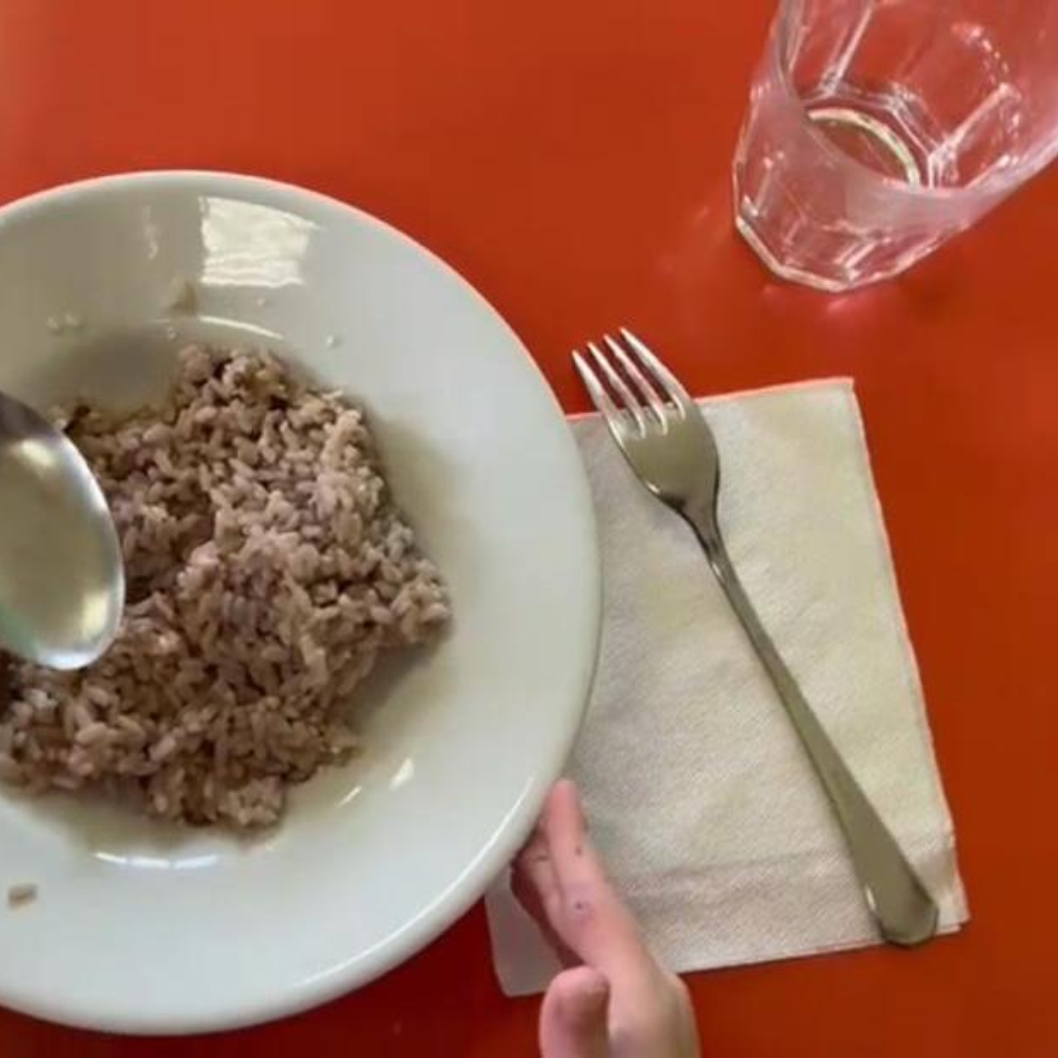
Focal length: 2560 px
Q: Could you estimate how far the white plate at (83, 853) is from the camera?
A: around 64.9 cm
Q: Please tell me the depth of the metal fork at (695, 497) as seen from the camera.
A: around 69.9 cm
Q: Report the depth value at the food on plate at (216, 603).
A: around 66.0 cm
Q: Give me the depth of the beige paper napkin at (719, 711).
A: around 68.4 cm
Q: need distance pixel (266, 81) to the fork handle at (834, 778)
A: around 25.7 cm
